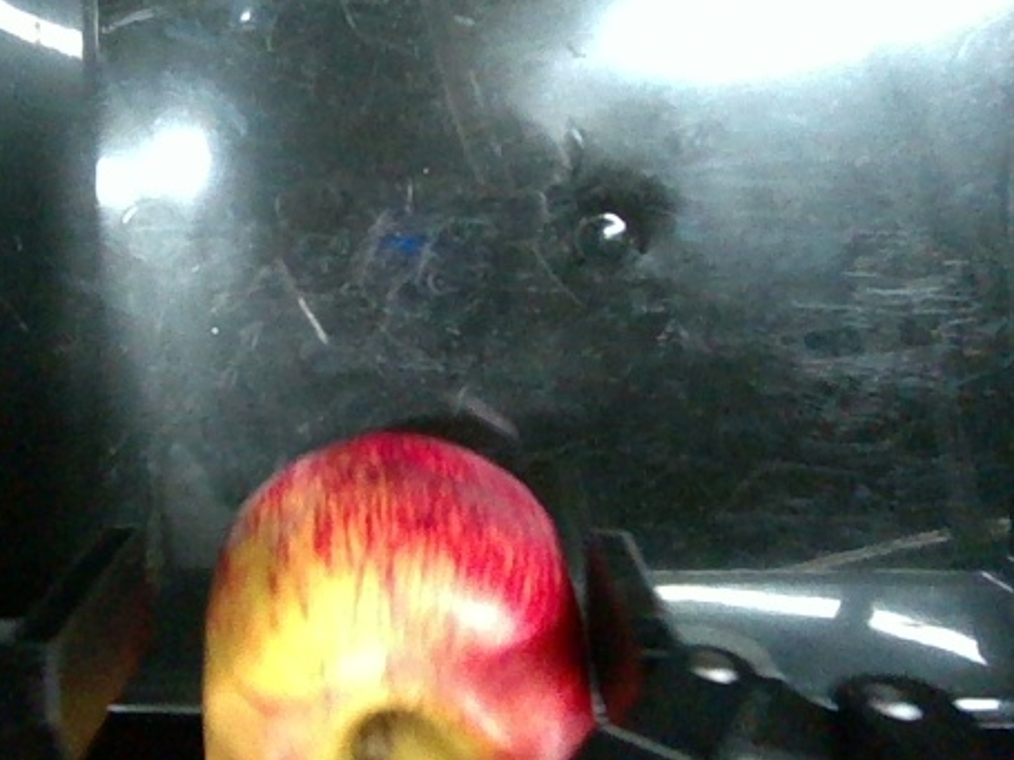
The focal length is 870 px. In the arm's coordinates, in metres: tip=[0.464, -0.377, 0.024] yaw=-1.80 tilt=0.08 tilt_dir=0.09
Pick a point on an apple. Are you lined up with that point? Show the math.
Apple: at (388, 614)
Where the gripper would land: (365, 592)
Gap right in the image ~ 0.008 m
Gap up in the image ~ 0.015 m (as if seen from straight overhead; perspective puts the point's pixel below the landing spot)
Image right, in the arm's axes = (cos(yaw), sin(yaw)) = (cos(-1.80), sin(-1.80)) = (-0.227, -0.974)
Image up, in the arm's axes = (-sin(yaw), cos(yaw)) = (0.974, -0.227)
Move = gap right * image right + gap up * image up = 0.008 * (-0.227, -0.974) + 0.015 * (0.974, -0.227) = (0.013, -0.011) m
Target = tip + move = (0.464, -0.377) + (0.013, -0.011) = (0.477, -0.388) m
Length of the move = sqrt(0.013**2 + (-0.011)**2) = 0.017 m
Lined up (within 0.02 m)? 0.017 < 0.02, so yes
